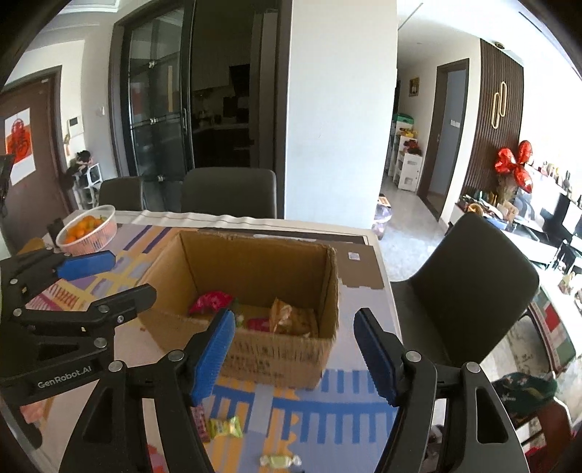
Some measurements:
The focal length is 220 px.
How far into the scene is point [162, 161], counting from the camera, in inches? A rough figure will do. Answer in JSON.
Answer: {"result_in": 60}
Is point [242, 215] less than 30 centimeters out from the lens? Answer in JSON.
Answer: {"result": false}
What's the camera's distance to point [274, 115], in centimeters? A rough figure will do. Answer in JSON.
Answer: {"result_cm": 122}
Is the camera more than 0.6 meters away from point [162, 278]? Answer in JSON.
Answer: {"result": false}
